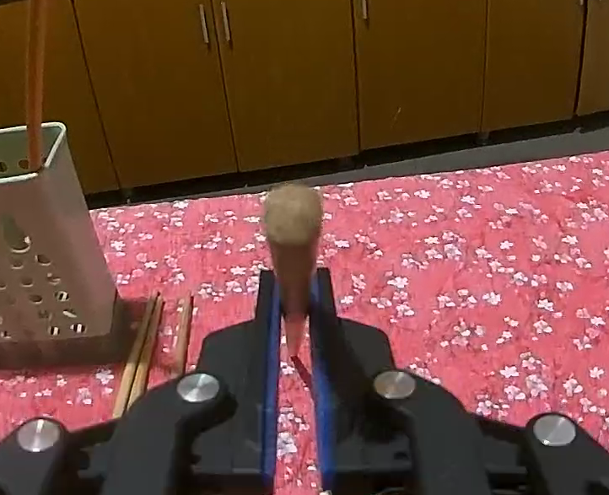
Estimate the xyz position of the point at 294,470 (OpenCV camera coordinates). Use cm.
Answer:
(-0.5, 11.9, 25.6)

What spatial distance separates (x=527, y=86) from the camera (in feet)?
5.09

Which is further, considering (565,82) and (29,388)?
(565,82)

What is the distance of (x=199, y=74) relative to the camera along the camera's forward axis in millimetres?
1374

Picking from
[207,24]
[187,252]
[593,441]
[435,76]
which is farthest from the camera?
[435,76]

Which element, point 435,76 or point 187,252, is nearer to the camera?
point 187,252

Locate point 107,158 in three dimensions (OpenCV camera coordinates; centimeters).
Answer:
(-60.5, -26.1, 149.6)

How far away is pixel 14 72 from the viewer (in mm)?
1267

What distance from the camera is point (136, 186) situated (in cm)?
157.6

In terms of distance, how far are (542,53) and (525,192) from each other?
4.351ft

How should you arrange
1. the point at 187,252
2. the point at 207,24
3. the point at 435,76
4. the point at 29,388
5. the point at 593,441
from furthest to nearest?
the point at 435,76
the point at 207,24
the point at 187,252
the point at 29,388
the point at 593,441

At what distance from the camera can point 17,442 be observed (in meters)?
0.07

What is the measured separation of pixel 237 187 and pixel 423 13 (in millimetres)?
784

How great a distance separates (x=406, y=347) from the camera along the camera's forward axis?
0.32 m

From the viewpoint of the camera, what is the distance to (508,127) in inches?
64.88

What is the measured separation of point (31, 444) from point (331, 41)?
144.4 centimetres

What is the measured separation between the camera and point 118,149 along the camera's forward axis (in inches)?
58.44

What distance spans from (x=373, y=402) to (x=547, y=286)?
1.004 ft

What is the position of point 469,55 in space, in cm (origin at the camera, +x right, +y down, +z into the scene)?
(51.1, -57.4, 145.3)

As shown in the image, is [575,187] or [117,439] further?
[575,187]

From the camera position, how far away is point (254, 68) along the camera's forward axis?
4.561ft

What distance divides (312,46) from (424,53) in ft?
1.13

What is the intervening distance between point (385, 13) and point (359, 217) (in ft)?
3.69
